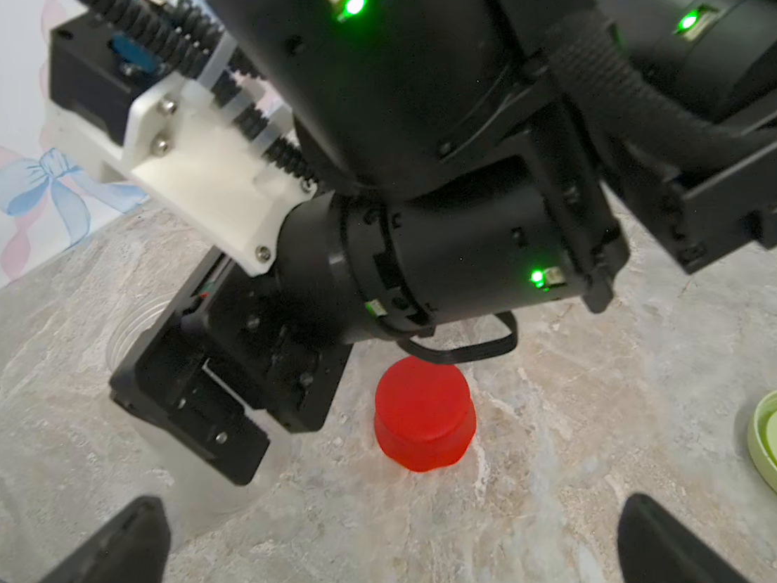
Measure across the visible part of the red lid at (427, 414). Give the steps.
Actual size ≈ 6.6 cm
Edges: (375, 412), (476, 417)
Size in the image = √((476 - 375)² + (417 - 412)²) = 101 px
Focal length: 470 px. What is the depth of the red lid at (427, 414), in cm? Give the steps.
Depth = focal length · actual size / size in the image = 470 · 6.6 / 101 = 30.7 cm
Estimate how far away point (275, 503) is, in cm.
30.6
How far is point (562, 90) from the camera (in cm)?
10.2
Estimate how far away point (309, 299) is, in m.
0.158
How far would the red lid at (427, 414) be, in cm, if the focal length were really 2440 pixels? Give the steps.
Depth = focal length · actual size / size in the image = 2440 · 6.6 / 101 = 159.4 cm
